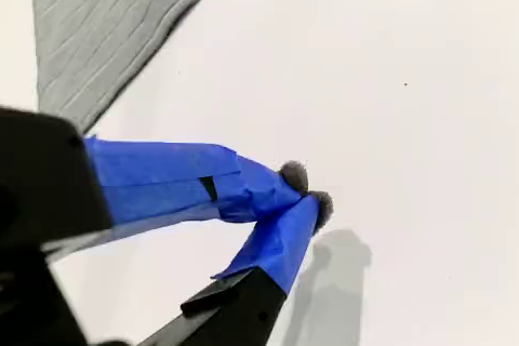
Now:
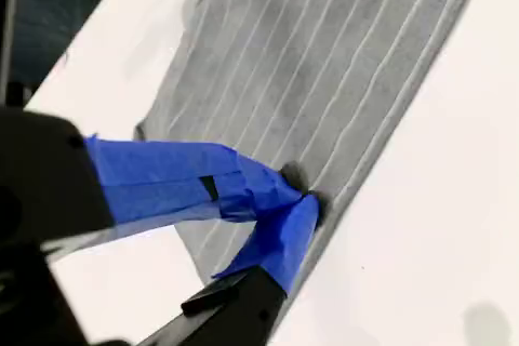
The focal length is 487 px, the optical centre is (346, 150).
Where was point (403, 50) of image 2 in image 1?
out of view
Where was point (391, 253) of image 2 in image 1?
[205, 58]
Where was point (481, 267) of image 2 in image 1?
[276, 64]
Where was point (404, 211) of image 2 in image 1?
[231, 17]
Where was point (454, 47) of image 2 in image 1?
out of view
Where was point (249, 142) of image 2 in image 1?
out of view
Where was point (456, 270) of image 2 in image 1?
[254, 69]
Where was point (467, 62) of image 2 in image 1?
out of view
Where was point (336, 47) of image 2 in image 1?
out of view
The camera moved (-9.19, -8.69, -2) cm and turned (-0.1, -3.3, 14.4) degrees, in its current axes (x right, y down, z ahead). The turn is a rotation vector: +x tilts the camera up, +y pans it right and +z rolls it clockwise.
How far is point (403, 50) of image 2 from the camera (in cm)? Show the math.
In image 1: out of view, so can't triangulate
Estimated depth: about 29.5 cm
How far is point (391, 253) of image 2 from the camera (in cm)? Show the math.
In image 1: (205, 58)
Lens distortion: small
With the camera's turn undone = (205, 58) rotated by (0.1, 3.3, -14.4) degrees = (216, 92)
Shift in x = 216 - 391 = -175 px
Pixels from centre = 216 - 346 = -130 px
Depth = (focal length * move right - pixels from centre * move ahead) / shift = (487 * (-9.19) - (-130) * (-2)) / (-175) = (-4475.53 - 260) / (-175) = -4735.53 / (-175) = 27.1 cm
